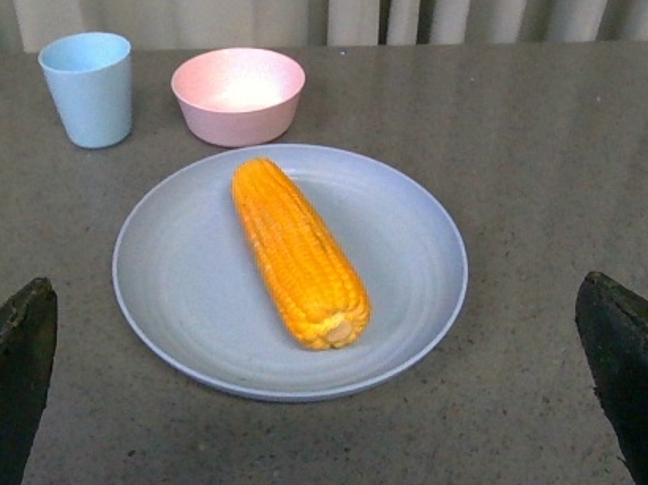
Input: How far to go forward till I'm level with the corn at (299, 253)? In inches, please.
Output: 8.5 in
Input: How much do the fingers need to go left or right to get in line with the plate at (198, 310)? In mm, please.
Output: left: 48 mm
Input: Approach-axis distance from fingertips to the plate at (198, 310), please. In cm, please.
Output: 21.1 cm
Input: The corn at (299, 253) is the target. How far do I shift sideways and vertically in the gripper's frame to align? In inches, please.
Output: right: 0.5 in, down: 6.6 in
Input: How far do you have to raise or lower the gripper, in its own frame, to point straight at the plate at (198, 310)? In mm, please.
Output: down: 210 mm
